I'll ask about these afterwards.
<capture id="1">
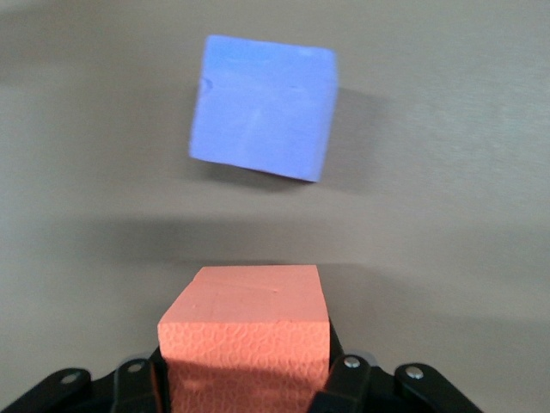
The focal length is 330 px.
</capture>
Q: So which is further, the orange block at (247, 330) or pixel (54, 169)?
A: Pixel (54, 169).
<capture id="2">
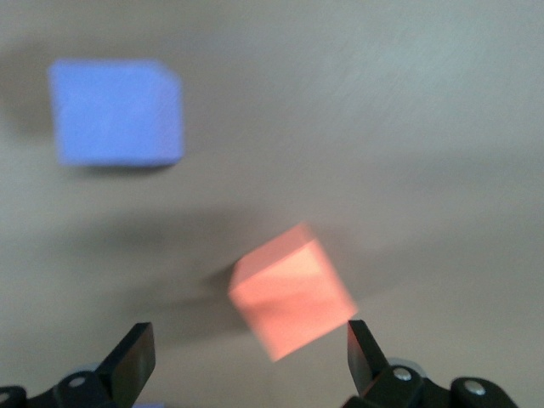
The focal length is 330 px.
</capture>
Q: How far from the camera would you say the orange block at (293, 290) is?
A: About 21cm.
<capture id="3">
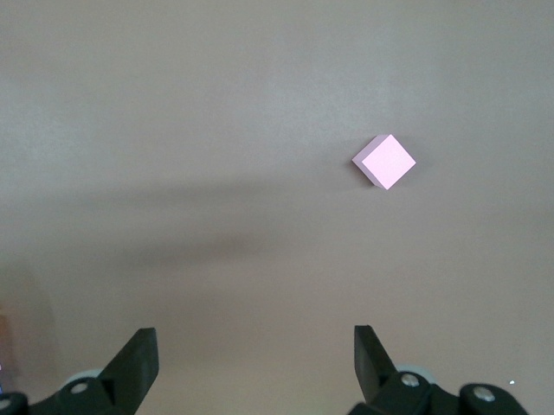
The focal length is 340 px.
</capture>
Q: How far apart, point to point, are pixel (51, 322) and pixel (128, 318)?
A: About 14cm.
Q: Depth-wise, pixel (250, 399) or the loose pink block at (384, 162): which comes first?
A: The loose pink block at (384, 162).
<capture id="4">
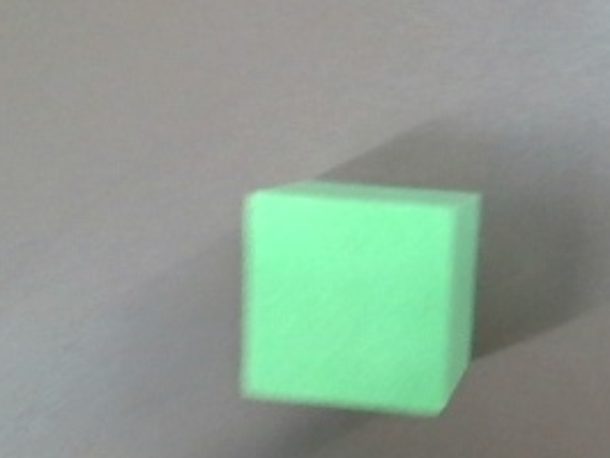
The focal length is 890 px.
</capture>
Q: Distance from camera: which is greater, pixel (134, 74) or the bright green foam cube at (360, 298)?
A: Pixel (134, 74).
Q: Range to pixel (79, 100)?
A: About 34cm.
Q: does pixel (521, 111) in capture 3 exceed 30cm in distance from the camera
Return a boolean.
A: True
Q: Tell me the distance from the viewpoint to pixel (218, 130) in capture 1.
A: About 15cm.
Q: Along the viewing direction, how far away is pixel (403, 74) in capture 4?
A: About 30cm.
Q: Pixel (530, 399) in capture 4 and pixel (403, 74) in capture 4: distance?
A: About 12cm.
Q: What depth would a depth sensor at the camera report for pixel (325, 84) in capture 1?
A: About 14cm.
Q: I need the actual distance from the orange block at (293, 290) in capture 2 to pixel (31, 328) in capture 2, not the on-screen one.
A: About 23cm.
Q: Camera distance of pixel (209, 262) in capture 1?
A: About 22cm.
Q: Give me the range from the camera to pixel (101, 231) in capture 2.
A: About 26cm.
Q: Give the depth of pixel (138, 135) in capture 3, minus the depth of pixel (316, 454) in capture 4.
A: 22cm.
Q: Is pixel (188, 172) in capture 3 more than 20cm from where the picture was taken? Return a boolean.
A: True
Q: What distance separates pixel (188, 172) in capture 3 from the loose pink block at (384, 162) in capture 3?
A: About 32cm.
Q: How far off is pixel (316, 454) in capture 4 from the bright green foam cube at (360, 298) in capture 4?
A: About 10cm.
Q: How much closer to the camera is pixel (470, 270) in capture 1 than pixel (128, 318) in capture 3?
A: 42cm.
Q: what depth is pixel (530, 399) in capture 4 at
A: About 30cm.
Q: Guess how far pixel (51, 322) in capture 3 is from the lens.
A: About 61cm.
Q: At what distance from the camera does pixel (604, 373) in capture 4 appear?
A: About 29cm.
